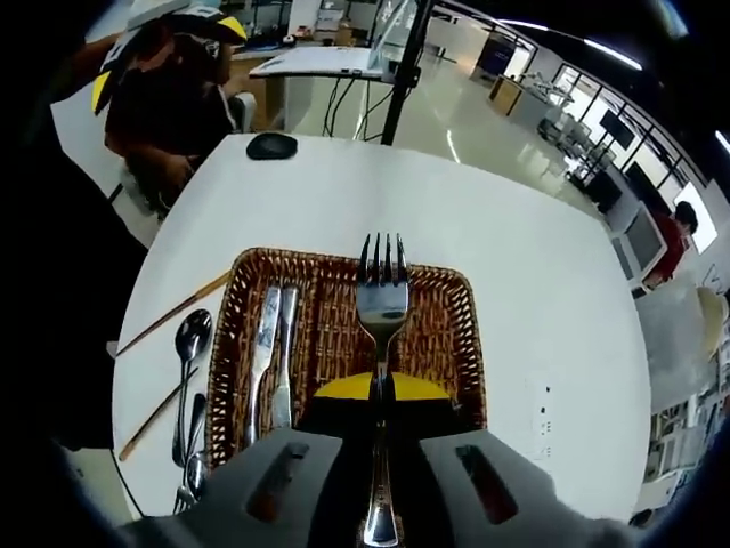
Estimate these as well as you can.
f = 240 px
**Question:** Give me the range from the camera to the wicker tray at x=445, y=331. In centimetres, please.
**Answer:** 26.8 centimetres

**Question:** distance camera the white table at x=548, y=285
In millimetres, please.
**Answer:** 364 millimetres

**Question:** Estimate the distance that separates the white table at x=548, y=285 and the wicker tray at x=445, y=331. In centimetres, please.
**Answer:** 25.6 centimetres

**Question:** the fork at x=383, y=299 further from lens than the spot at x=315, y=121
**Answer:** no

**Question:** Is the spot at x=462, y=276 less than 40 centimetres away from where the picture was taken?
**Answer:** yes

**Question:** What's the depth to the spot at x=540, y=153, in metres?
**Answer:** 2.995 metres

